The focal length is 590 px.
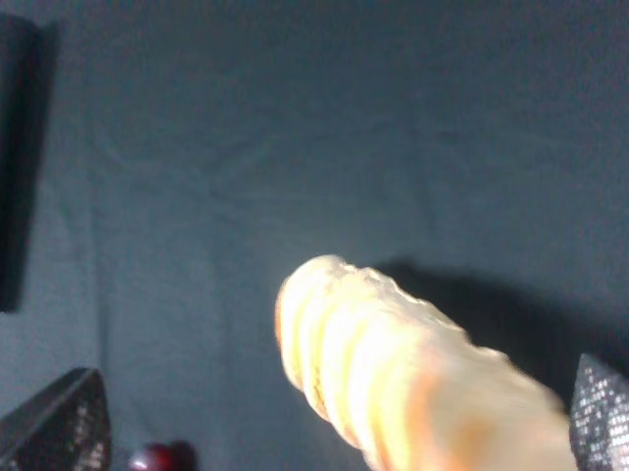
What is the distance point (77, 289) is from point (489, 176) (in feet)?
0.789

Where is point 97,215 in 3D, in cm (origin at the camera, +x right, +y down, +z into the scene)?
(-12.5, -1.4, 34.8)

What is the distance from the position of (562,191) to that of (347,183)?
0.092m

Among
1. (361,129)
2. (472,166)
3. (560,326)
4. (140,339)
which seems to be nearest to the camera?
(560,326)

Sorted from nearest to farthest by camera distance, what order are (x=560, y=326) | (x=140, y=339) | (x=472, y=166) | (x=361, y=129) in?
(x=560, y=326)
(x=472, y=166)
(x=361, y=129)
(x=140, y=339)

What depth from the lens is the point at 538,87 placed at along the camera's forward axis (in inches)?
9.48

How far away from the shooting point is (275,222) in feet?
0.957

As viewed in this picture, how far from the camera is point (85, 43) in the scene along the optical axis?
0.369 metres

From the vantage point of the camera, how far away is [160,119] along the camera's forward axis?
33.4 centimetres

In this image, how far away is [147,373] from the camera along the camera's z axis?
317 mm

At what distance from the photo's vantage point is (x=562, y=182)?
0.233m

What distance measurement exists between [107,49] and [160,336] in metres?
0.176

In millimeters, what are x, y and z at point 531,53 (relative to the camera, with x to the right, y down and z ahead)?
(90, -76, 244)

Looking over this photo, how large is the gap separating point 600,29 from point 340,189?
123 millimetres

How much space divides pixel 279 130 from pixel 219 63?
5.7 centimetres

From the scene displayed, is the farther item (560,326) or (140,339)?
(140,339)

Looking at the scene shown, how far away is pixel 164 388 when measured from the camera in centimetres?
31.1

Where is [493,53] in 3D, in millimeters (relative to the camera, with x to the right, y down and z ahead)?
(77, -78, 251)

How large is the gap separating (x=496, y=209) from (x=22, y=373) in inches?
11.48

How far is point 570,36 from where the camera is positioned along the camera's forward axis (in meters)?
0.237

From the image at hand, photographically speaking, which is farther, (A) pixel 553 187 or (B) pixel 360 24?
(B) pixel 360 24

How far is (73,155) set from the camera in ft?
1.190

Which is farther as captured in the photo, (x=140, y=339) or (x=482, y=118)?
(x=140, y=339)
